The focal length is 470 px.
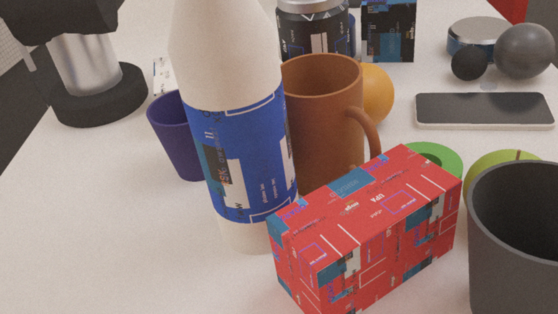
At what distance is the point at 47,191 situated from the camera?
0.520m

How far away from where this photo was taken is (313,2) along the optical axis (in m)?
0.515

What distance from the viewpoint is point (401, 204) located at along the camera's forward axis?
33.0 centimetres

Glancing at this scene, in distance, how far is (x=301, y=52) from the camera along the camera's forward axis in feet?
1.806

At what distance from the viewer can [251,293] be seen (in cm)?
37.8

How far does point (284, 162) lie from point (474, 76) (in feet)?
1.066

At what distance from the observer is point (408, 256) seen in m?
0.351

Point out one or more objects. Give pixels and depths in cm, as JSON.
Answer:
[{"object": "ball", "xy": [469, 63], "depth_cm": 56.1}, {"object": "mug", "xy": [326, 118], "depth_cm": 39.6}, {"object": "box", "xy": [388, 30], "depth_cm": 62.4}]

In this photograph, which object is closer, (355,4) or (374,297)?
(374,297)

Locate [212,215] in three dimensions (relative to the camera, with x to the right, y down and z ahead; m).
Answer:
(-0.065, 0.057, 0.456)

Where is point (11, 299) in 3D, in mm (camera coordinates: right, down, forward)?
(-232, 124, 405)

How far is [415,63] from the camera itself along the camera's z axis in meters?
0.642

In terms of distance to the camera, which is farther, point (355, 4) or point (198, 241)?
point (355, 4)

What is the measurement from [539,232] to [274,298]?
0.661 ft

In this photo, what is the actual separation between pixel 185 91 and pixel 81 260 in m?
0.214

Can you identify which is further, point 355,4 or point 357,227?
point 355,4

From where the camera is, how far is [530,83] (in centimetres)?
56.6

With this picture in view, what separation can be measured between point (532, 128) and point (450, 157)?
115 millimetres
